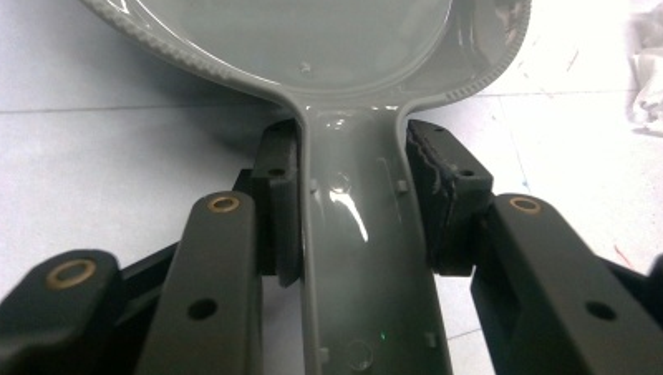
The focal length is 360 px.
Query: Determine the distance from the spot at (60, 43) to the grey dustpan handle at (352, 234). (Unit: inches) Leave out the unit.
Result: 4.1
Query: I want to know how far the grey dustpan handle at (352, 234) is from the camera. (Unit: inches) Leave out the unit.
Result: 3.6
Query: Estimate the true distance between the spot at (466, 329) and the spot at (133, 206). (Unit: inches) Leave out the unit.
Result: 4.5
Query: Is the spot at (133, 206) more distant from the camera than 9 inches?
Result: No
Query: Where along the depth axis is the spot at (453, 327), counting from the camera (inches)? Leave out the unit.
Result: 4.9
